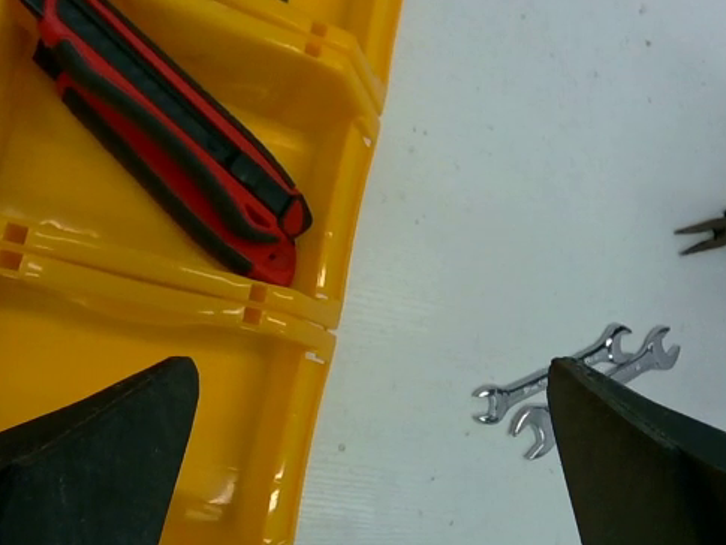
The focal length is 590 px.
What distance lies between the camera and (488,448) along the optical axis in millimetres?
369

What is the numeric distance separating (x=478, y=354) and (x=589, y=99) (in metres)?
0.215

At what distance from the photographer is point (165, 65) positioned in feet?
0.822

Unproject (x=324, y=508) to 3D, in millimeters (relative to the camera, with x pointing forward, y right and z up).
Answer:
(323, -22, -133)

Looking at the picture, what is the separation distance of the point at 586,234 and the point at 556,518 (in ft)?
0.664

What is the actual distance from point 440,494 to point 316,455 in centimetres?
8.6

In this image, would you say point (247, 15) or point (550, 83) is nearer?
point (247, 15)

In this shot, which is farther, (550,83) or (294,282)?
(550,83)

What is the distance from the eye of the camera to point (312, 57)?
0.859ft

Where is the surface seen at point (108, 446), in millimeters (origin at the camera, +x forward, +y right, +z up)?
(106, -46, -32)

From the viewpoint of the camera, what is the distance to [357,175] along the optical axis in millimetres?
309

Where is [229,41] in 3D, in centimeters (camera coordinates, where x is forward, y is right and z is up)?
(25.8, -5.7, 9.9)

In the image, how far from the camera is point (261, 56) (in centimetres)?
26.4

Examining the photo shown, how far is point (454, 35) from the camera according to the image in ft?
1.285

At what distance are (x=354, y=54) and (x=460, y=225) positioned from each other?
0.143 m

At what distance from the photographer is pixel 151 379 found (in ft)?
0.417

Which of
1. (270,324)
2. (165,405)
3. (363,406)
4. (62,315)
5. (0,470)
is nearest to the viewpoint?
(0,470)

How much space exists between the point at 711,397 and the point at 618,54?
0.941 ft

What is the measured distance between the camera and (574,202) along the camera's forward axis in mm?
419

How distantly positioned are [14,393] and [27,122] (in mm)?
126

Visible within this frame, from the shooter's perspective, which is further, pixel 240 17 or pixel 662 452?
pixel 240 17

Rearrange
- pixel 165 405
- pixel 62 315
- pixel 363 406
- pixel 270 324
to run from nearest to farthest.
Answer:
pixel 165 405 → pixel 270 324 → pixel 62 315 → pixel 363 406

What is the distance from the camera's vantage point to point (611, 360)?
0.417 metres
